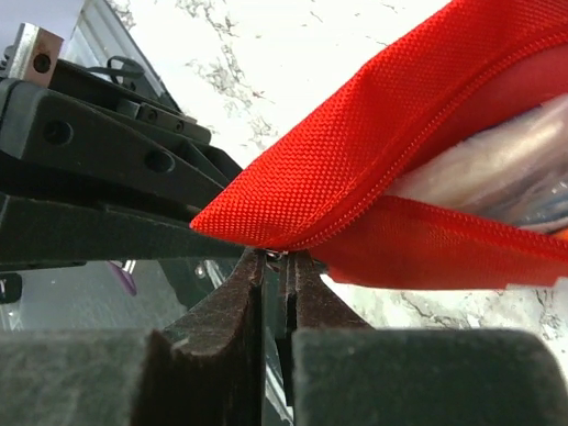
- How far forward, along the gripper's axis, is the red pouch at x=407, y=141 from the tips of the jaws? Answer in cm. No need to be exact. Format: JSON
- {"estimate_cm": 1}
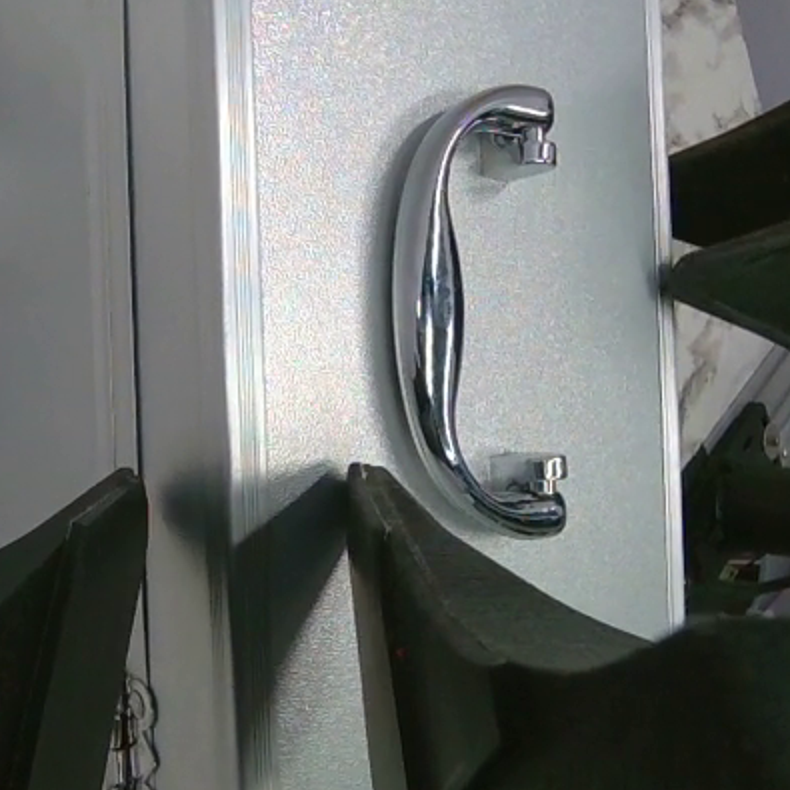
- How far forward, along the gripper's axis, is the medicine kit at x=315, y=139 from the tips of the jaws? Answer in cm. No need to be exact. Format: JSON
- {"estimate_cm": 5}
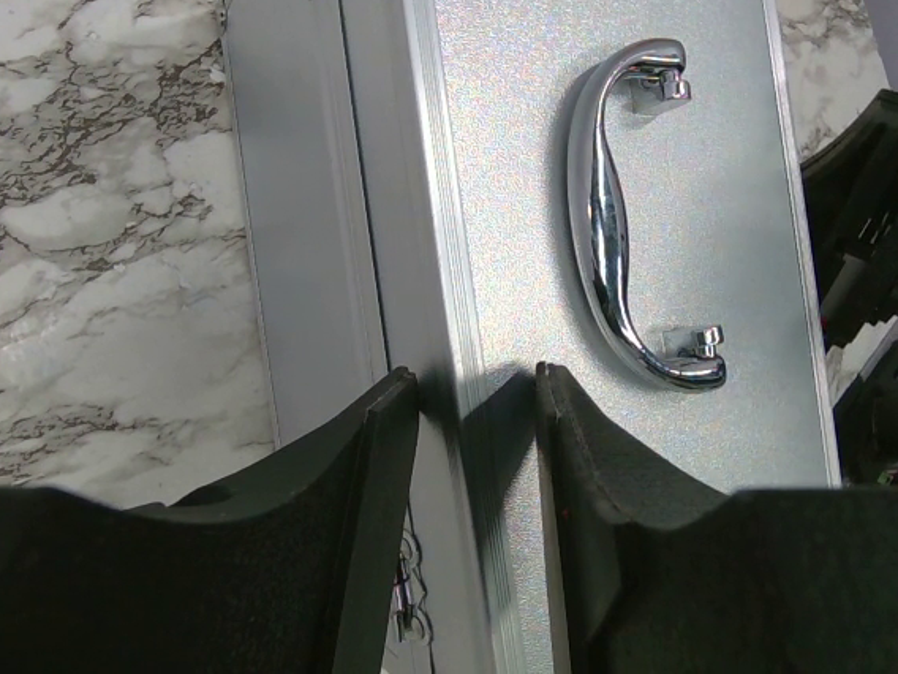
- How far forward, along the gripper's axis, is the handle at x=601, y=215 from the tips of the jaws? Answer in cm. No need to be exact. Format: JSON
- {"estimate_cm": 3}
